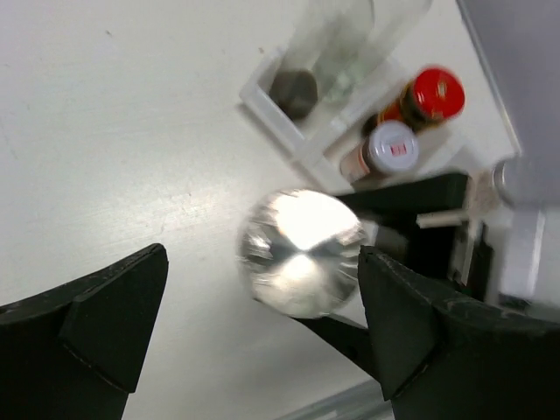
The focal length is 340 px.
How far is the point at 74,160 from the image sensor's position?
0.41 metres

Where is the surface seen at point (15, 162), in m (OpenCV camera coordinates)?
(-0.298, -0.059, 0.393)

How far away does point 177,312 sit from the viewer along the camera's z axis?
1.328ft

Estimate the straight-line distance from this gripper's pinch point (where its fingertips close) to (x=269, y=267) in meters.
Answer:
0.03

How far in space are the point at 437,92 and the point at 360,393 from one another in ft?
1.24

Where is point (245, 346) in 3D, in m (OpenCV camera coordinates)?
(-0.034, 0.161, 0.416)

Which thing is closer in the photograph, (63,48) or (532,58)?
(63,48)

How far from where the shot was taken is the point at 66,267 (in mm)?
386

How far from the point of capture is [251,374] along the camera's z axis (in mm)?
411

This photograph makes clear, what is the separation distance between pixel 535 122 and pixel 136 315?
0.73 metres

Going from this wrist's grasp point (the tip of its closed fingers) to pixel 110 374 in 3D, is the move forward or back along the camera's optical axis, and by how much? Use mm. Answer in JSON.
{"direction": "back", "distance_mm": 50}

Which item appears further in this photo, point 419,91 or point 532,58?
point 532,58

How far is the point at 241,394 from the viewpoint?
405mm

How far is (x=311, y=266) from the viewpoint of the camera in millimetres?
180

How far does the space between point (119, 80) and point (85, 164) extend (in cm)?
11.9

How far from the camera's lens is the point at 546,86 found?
1.873 ft

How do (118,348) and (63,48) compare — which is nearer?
(118,348)

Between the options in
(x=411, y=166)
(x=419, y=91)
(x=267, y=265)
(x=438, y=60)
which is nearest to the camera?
(x=267, y=265)

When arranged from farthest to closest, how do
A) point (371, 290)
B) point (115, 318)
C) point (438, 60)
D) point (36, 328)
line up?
point (438, 60) > point (371, 290) > point (115, 318) > point (36, 328)

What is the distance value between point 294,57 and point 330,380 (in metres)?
0.41

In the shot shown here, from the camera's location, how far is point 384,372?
11.3 cm

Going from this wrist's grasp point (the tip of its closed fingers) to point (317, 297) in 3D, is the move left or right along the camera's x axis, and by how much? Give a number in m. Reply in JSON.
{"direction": "right", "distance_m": 0.028}

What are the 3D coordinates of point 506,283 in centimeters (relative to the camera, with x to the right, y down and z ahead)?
(8.1, 2.4, 11.9)

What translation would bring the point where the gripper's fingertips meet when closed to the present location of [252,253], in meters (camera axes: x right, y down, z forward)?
(-0.006, 0.004, 0.033)

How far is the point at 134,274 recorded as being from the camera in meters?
0.12

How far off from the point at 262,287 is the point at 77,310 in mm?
107

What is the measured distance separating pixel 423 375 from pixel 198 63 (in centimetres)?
47.4
